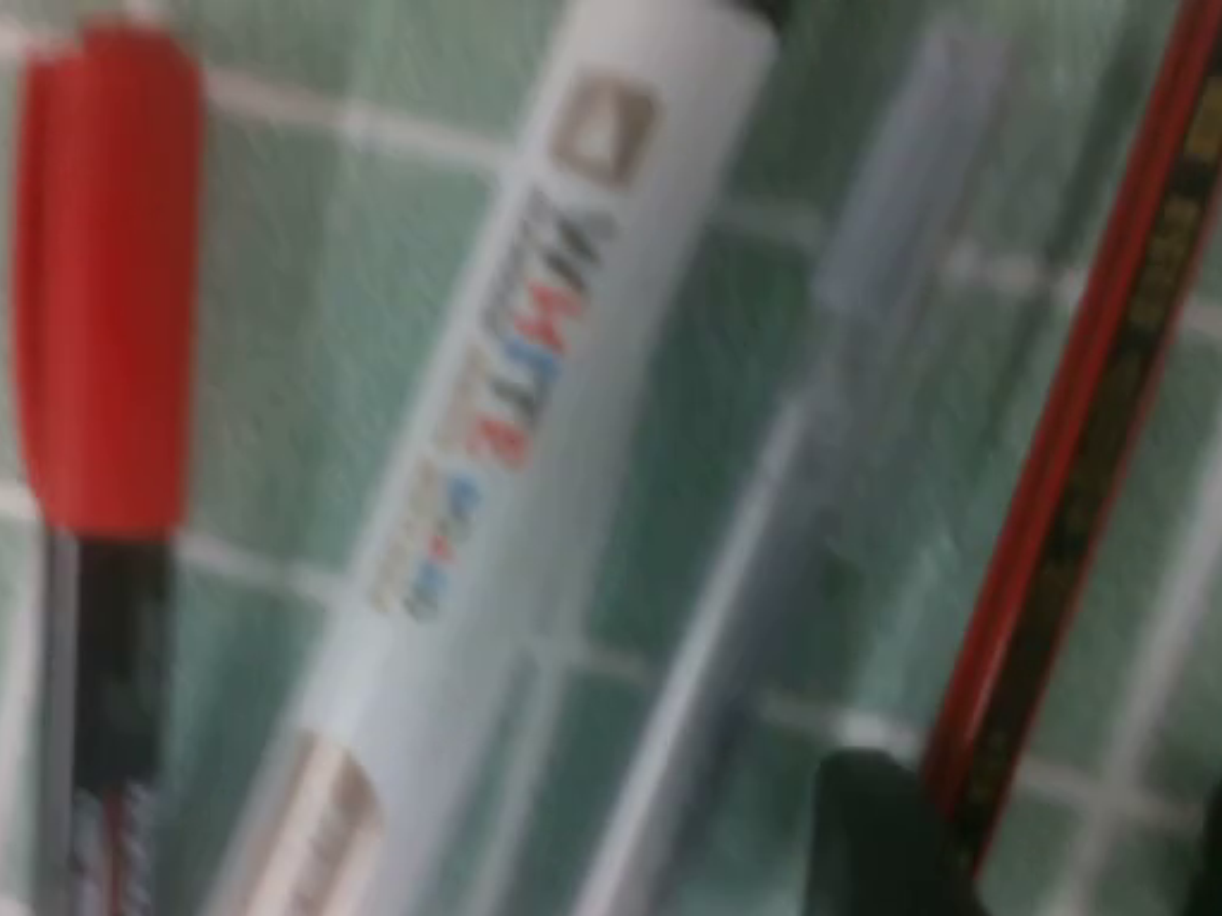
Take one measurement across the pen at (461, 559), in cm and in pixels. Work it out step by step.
True size ~ 1.7 cm
Edges: (369, 523), (542, 592)
Apparent size = sqrt((542 - 369)**2 + (592 - 523)**2) = 186 px
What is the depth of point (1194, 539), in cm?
12.6
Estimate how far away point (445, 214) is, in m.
0.13
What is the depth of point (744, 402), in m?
0.13
